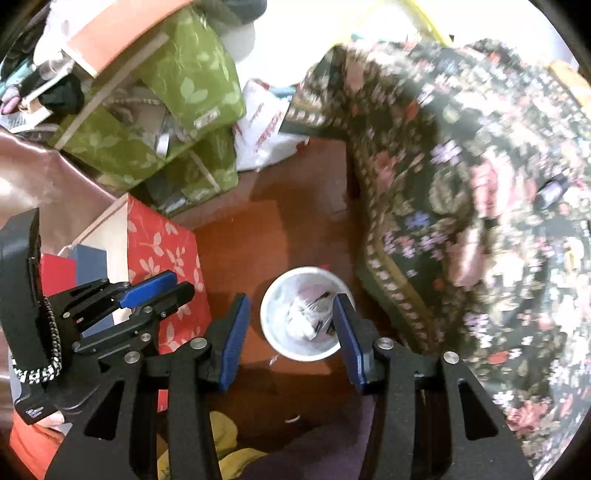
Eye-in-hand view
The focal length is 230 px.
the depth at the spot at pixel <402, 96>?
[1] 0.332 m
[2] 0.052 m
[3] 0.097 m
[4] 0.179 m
[4] 0.179 m
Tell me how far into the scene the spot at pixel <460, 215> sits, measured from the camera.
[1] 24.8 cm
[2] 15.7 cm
[2] 15.7 cm
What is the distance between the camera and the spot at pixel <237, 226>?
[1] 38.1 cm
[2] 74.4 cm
[2] 74.4 cm
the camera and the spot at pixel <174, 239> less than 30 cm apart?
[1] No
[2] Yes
[1] No
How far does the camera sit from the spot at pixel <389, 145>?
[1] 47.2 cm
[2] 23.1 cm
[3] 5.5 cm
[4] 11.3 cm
[2] 23.1 cm
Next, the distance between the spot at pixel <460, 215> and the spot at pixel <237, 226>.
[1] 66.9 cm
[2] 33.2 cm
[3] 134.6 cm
[1] 66.9 cm
